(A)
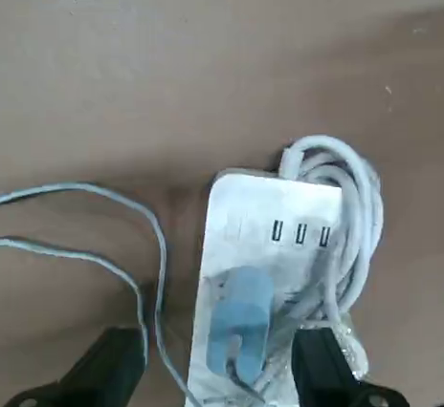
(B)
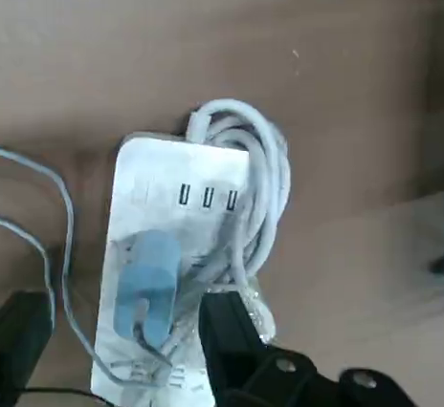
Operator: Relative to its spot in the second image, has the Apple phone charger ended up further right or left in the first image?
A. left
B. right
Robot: B.
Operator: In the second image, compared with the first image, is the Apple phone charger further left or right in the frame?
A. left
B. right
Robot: A.
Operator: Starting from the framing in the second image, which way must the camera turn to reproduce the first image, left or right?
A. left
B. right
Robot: A.
